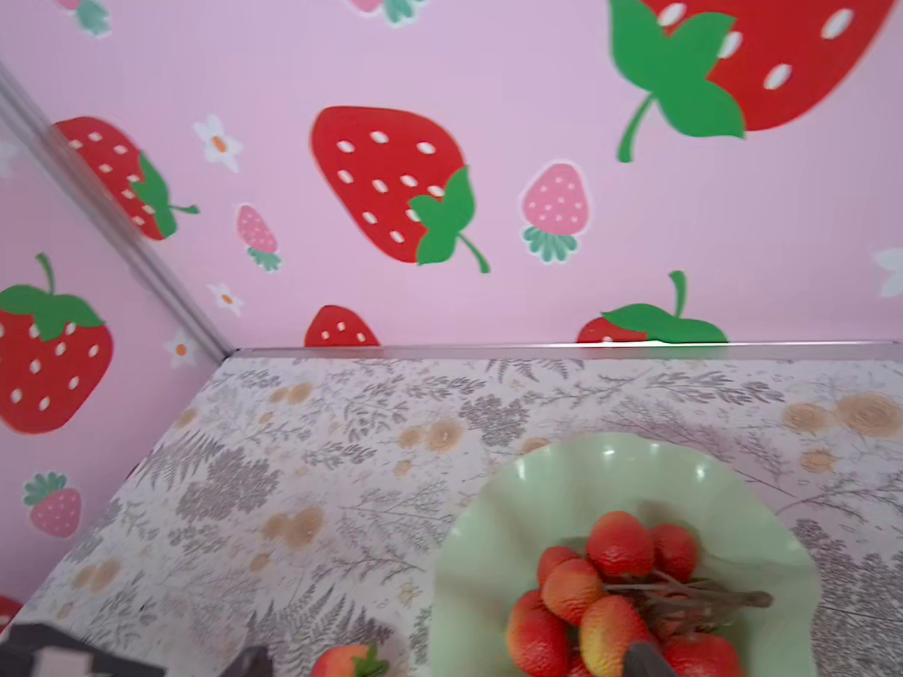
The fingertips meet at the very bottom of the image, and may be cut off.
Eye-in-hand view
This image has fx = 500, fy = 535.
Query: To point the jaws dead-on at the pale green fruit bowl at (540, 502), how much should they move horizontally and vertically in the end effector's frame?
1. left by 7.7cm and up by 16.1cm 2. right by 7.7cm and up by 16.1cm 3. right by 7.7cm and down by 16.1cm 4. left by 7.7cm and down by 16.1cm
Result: 3
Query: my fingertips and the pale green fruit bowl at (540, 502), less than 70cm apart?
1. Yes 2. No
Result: 1
